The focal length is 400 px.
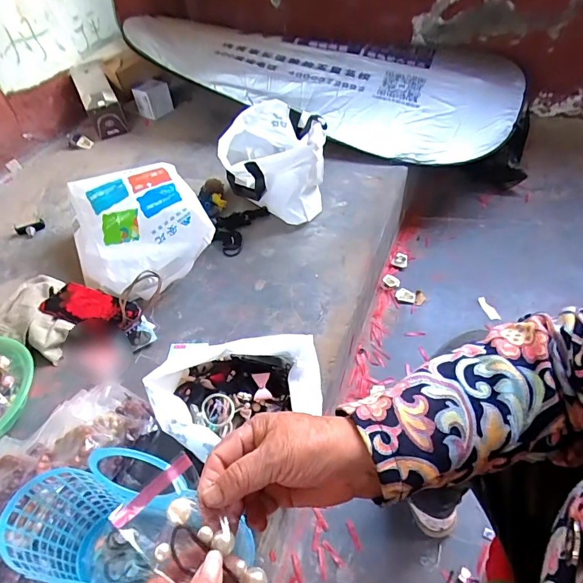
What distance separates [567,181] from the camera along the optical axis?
1.37 meters

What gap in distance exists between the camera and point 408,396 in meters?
0.31

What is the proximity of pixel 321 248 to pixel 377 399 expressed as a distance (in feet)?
2.31

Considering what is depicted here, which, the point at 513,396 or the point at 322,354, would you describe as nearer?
the point at 513,396

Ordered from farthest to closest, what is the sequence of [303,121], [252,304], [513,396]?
[303,121], [252,304], [513,396]

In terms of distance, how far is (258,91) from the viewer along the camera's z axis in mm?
1371

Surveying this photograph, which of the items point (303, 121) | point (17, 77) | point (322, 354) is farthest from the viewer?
point (17, 77)

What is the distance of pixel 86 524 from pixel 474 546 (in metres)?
0.63

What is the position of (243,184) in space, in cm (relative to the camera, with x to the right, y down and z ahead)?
(-12.6, -28.3, 106.7)

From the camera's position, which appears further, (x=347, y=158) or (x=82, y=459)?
(x=347, y=158)

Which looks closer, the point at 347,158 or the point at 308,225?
the point at 308,225

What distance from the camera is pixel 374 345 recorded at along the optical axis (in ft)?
3.30

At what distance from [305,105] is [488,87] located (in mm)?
635

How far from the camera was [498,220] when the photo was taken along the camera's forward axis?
129.6cm

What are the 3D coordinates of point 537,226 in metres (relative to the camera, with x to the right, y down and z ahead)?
(0.760, -0.201, 1.251)

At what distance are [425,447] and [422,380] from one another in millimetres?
53

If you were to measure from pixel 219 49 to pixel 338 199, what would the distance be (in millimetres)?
947

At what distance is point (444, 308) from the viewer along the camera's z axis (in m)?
1.07

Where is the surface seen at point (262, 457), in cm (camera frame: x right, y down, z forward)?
(-2.0, 11.3, 27.5)

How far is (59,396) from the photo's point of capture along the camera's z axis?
0.74 meters

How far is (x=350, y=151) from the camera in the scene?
4.119 feet

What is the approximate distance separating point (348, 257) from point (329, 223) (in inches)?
5.27

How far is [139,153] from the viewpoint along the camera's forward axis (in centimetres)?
140.3
